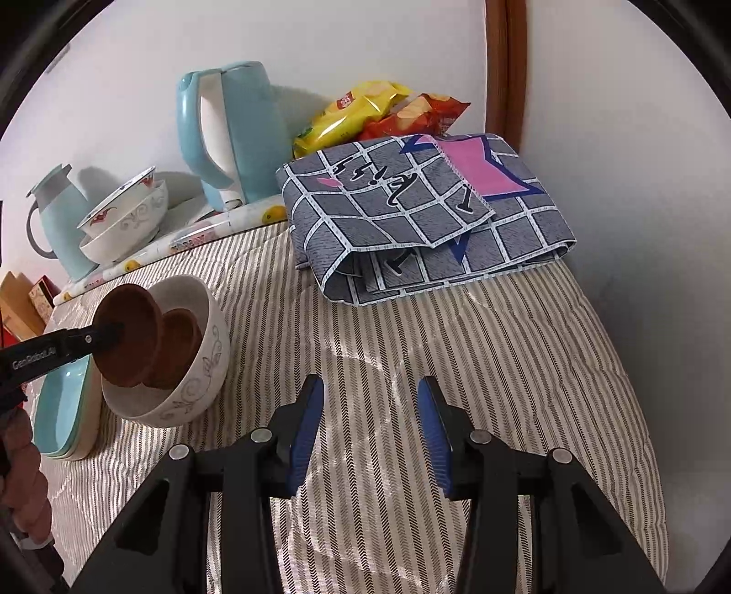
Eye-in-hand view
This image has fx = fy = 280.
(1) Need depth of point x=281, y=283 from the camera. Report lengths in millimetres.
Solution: 257mm.
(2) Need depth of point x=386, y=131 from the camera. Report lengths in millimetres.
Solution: 290mm.
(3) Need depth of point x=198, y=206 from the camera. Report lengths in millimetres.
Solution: 394mm.
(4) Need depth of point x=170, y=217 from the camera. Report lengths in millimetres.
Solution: 393mm.
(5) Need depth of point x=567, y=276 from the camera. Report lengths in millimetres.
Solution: 231mm.
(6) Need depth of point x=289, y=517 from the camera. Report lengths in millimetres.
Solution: 137mm.
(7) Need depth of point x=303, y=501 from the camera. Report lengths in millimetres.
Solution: 143mm.
